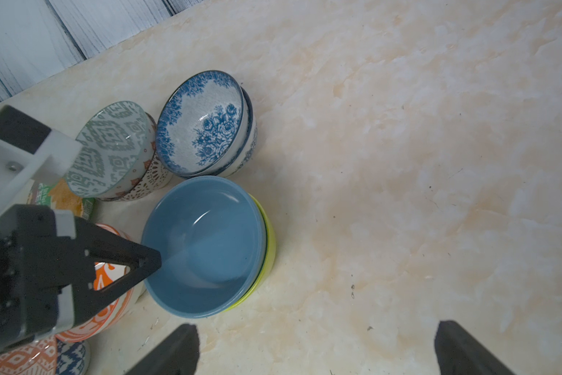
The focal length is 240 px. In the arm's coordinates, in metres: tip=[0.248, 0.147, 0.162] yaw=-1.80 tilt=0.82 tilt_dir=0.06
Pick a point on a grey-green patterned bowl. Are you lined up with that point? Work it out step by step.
Grey-green patterned bowl: pixel (112, 146)
Where the gripper would land if lowered straight down: (360, 290)
Offset right in the image ~ -0.306 m
Offset up in the image ~ 0.157 m
Image right, in the arm's axes = (cos(yaw), sin(yaw)) = (cos(-1.80), sin(-1.80)) = (-0.227, -0.974)
Image up, in the arm's axes = (-sin(yaw), cos(yaw)) = (0.974, -0.227)
Move = offset right * image right + offset up * image up = -0.306 * (-0.227, -0.974) + 0.157 * (0.974, -0.227) = (0.222, 0.262) m
Target = tip + move = (0.248, 0.147) + (0.222, 0.262) = (0.470, 0.409) m
Distance to move = sqrt(0.222**2 + 0.262**2) = 0.343 m
Lined up (within 0.02 m)? 0.343 >= 0.02, so no
